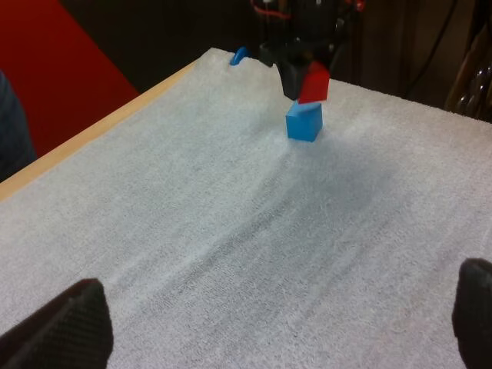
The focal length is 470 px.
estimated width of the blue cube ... 2 inches
